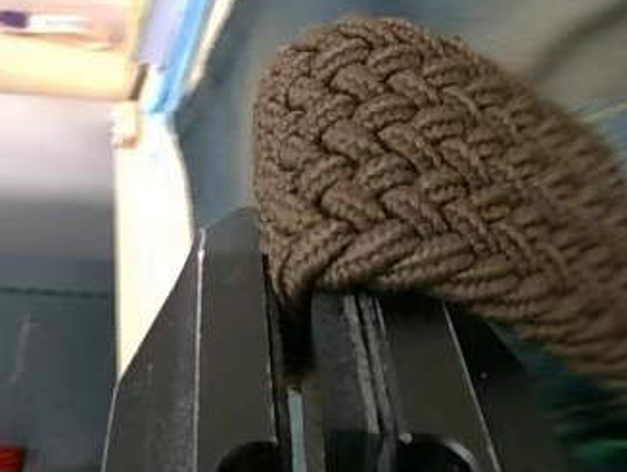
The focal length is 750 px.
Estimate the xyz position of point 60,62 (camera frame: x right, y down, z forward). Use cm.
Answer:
(-26.2, -17.9, 74.2)

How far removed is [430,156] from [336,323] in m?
0.018

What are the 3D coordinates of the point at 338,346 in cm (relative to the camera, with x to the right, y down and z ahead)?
(0.2, 0.9, 6.5)

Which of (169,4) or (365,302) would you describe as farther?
(169,4)

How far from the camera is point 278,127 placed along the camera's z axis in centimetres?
7.7

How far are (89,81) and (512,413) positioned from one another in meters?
0.766

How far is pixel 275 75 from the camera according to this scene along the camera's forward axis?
8.3cm

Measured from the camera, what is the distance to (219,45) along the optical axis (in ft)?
1.535

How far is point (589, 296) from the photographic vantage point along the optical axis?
7.3 cm

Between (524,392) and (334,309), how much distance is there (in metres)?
0.018

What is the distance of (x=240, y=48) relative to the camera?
435mm

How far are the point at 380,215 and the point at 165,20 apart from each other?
0.563 metres

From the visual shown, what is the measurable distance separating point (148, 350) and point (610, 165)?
50 millimetres

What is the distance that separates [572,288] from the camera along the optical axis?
72 millimetres

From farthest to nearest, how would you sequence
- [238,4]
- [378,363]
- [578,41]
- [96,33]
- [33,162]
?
[33,162] > [96,33] > [238,4] > [578,41] > [378,363]

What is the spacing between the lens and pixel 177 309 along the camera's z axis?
0.071 meters

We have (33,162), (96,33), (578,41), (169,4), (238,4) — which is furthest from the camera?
(33,162)

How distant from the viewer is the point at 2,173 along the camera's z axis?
3.186 feet

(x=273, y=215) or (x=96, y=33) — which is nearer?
(x=273, y=215)

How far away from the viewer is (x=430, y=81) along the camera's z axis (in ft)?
0.248

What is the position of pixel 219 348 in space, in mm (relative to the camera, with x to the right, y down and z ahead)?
(-8, 10, 65)

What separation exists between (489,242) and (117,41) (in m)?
0.769
